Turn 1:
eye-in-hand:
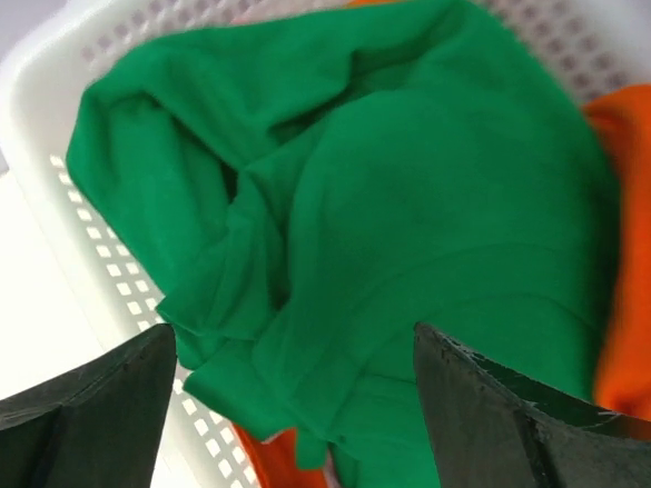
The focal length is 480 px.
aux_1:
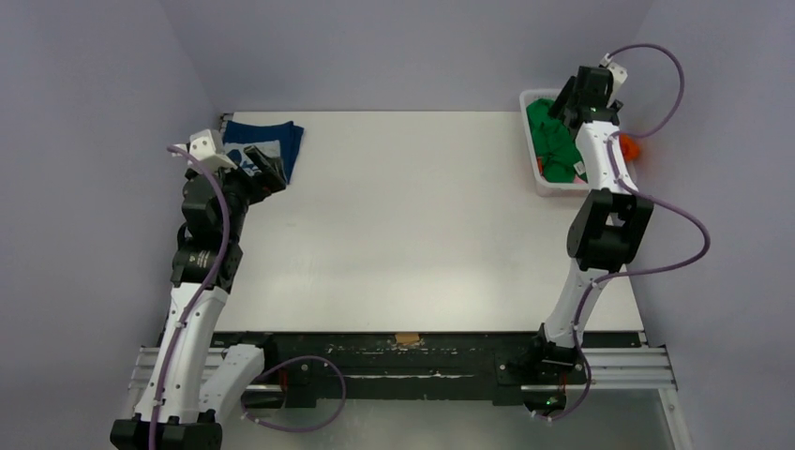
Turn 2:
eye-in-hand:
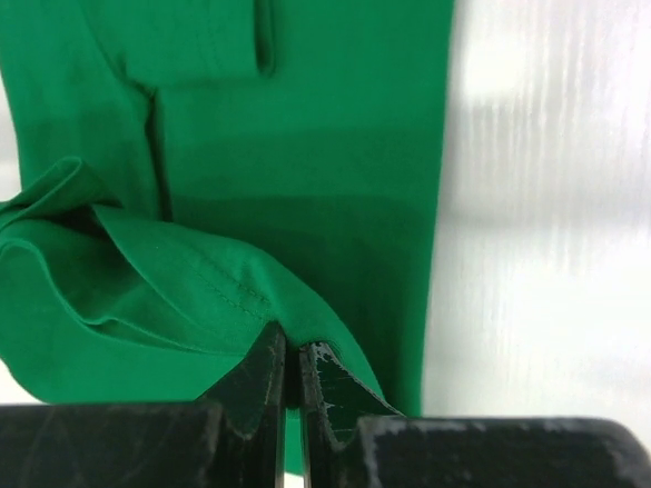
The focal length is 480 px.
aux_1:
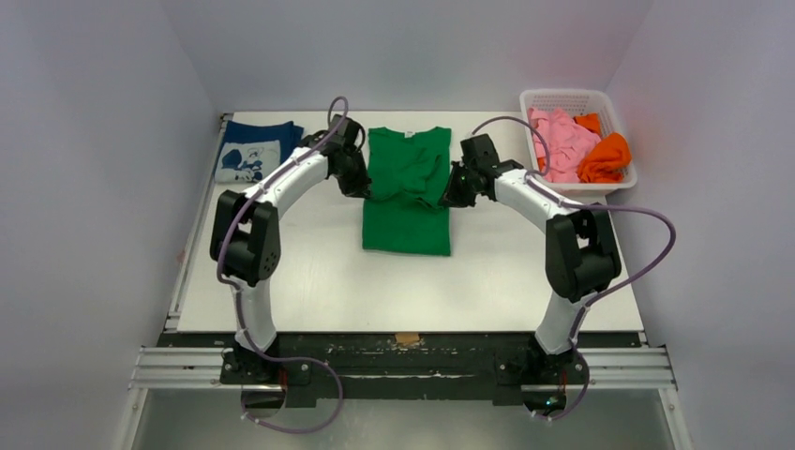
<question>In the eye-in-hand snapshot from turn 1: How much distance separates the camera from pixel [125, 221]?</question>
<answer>8.3 inches</answer>
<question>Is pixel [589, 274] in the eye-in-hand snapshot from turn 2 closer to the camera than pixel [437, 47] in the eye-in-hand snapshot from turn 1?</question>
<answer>yes</answer>
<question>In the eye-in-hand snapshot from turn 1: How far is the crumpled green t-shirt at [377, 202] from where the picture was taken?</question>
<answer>7.7 inches</answer>
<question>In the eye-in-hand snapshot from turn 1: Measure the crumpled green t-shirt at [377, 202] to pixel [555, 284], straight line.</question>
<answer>3.1 inches</answer>
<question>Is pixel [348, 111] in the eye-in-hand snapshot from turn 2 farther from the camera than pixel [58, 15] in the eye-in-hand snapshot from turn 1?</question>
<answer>no</answer>
